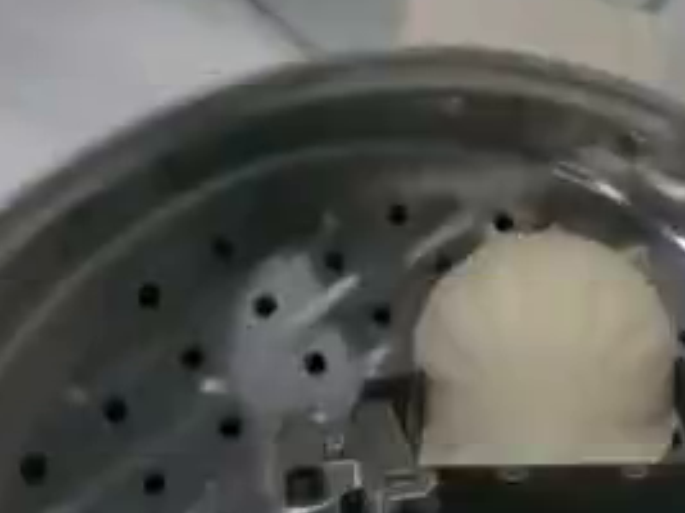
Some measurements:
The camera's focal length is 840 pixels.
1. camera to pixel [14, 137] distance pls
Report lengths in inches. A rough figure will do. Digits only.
16
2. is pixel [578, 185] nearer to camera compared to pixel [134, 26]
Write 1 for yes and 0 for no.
1
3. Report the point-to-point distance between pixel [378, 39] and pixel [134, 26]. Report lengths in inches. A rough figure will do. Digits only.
5
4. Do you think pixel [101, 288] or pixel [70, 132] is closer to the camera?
pixel [101, 288]
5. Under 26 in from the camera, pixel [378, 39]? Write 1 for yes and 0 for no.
1
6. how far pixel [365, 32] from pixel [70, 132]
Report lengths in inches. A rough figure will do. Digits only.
6
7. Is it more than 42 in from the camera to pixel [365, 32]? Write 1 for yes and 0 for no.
0
